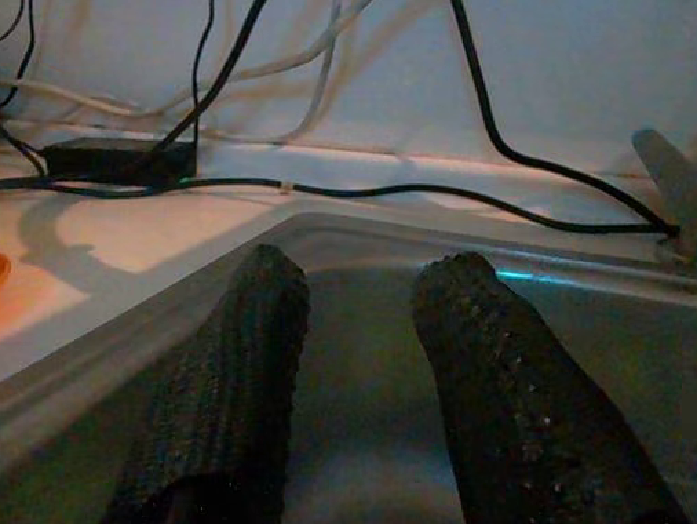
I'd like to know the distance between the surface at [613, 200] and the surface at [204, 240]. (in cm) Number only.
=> 27.5
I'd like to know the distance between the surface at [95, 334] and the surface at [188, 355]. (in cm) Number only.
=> 20.9
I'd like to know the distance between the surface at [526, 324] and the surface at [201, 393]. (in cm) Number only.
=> 4.3
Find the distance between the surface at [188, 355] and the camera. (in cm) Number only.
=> 7.2
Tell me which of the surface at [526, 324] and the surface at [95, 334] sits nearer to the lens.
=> surface at [526, 324]
